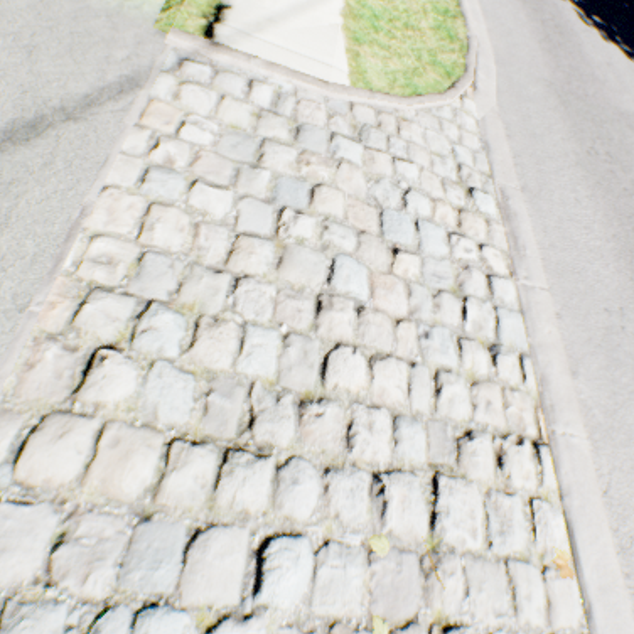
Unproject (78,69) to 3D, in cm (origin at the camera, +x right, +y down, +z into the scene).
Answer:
(-175, -183, 390)

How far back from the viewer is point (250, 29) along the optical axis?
492 cm

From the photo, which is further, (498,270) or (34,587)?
(498,270)

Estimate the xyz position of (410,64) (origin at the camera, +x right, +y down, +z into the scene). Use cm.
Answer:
(108, -290, 581)

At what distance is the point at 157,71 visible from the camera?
166 inches

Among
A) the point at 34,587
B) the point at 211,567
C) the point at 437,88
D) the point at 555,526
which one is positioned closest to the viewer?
the point at 34,587

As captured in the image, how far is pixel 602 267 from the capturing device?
17.2 ft

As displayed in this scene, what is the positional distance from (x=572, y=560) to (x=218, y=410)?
2278 mm

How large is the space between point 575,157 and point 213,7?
4624mm

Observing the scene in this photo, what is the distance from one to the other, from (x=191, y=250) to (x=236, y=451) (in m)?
1.28

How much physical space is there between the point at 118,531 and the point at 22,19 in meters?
3.70

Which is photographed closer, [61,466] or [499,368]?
[61,466]

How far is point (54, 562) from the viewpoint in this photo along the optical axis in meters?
2.40

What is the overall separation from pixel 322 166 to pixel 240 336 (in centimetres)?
179

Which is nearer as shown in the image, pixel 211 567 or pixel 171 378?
pixel 211 567

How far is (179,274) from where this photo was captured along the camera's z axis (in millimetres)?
3303

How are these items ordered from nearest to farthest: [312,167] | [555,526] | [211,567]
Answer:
[211,567] → [555,526] → [312,167]

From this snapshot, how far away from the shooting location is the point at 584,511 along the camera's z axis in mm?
3537

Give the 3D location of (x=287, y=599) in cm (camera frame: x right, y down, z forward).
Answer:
(-12, 124, 261)

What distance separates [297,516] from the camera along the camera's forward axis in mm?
2808

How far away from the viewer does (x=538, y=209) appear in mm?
5339

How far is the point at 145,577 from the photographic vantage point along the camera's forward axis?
8.13ft

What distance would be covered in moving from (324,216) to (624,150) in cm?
563
